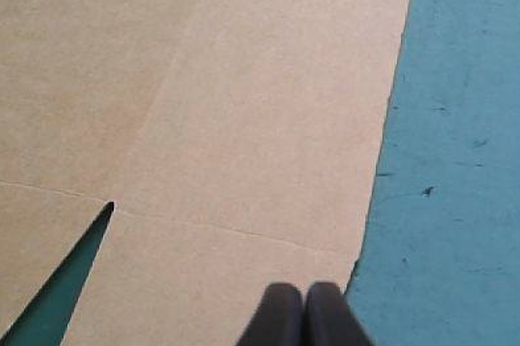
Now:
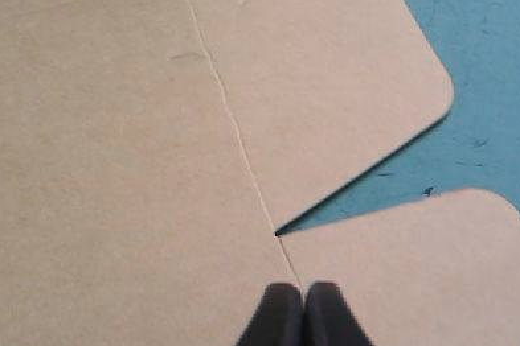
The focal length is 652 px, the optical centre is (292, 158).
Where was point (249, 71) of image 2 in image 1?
[249, 71]
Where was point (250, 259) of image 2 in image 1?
[251, 259]
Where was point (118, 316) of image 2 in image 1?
[119, 316]
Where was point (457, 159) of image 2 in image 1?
[457, 159]
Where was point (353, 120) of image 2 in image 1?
[354, 120]
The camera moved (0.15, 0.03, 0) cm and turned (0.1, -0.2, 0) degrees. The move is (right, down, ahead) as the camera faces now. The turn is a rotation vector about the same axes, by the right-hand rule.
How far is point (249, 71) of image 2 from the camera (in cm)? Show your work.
In image 1: (249, 71)
Lens distortion: small
Without the rotation = (249, 71) rotated by (-0.1, 0.2, 0) degrees = (251, 72)
Parallax in x = 251 − 249 = 2 px, too small to triangulate
Depth ≈ 29.7 cm
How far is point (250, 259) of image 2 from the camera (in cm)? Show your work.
In image 1: (251, 259)
Lens distortion: small
Without the rotation = (251, 259) rotated by (-0.1, 0.2, 0) degrees = (253, 260)
Parallax in x = 253 − 250 = 3 px, too small to triangulate
Depth ≈ 25.1 cm
